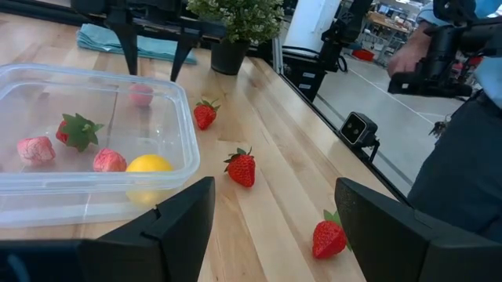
Prompt: If you covered the right half of this photo with your hand, would most of the strawberry @ (74, 130) still be visible? Format: JSON
Response: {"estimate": "yes"}

Prompt: If the yellow lemon @ (149, 164) were reflected across the gripper in the camera view, which side of the gripper would it end up on, left or right? Format: JSON
Response: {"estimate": "right"}

